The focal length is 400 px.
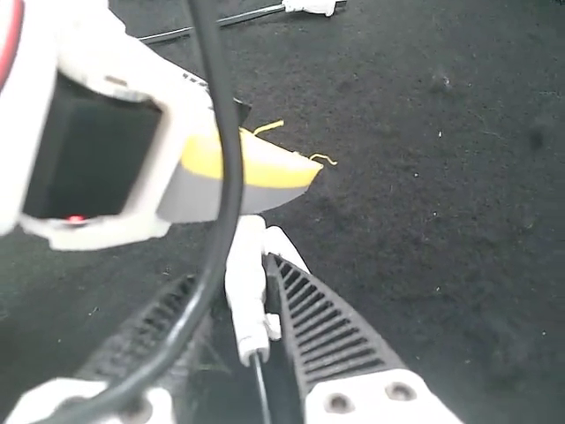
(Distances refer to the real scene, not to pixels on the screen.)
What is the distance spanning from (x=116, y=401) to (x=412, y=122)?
250mm

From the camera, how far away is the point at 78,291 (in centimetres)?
20.6

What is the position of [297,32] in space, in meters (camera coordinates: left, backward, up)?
(-0.015, -0.305, 0.131)

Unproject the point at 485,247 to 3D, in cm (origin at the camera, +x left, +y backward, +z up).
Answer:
(-11.9, -23.2, -2.4)

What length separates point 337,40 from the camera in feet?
1.00

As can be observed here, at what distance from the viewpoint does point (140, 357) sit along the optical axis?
0.274 ft

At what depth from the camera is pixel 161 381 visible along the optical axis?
0.262 ft

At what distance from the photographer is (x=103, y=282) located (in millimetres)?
209

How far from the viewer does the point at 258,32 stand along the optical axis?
0.30m

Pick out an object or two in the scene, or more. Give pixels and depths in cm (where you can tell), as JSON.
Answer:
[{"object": "thick arm cable", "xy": [225, 177]}, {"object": "white plug", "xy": [249, 296], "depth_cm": 11.8}]

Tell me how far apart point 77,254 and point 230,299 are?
0.13 metres

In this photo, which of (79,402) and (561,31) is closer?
(79,402)

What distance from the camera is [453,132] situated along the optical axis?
27.0cm

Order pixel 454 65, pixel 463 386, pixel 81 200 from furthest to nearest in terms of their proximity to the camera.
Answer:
pixel 454 65
pixel 463 386
pixel 81 200

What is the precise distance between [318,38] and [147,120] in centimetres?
24.4

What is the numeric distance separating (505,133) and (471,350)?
0.15 meters

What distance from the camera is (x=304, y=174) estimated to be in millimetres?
128

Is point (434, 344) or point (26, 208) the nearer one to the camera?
point (26, 208)
